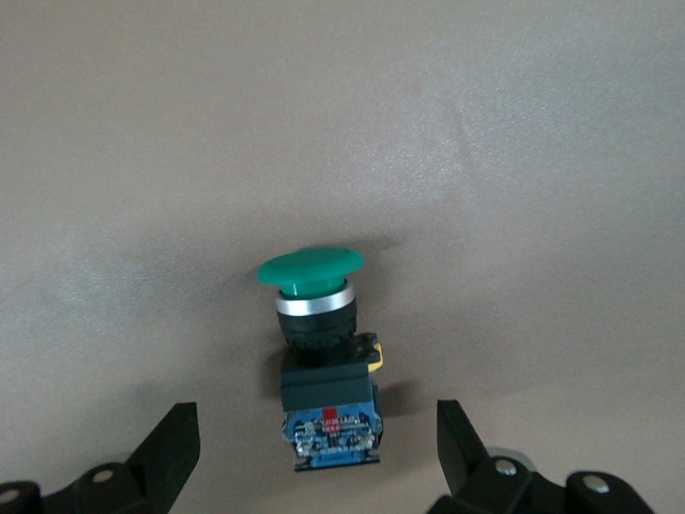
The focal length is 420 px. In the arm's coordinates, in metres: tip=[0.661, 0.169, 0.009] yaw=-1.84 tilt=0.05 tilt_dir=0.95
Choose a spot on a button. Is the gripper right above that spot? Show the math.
Button: at (313, 281)
Spot straight below the gripper: (317, 409)
Gap right in the picture ≈ 0.002 m
Gap up in the picture ≈ 0.054 m
Picture right, in the arm's axes = (cos(yaw), sin(yaw)) = (cos(-1.84), sin(-1.84)) = (-0.266, -0.964)
Picture up, in the arm's axes = (-sin(yaw), cos(yaw)) = (0.964, -0.266)
Move = gap right · picture right + gap up · picture up = 0.002 · (-0.266, -0.964) + 0.054 · (0.964, -0.266) = (0.052, -0.016) m
Goal = tip + move = (0.661, 0.169) + (0.052, -0.016) = (0.713, 0.153) m
Distance to move = √(0.052² + (-0.016)²) = 0.054 m
Lined up (within 0.02 m)? 0.054 ≥ 0.02, so no
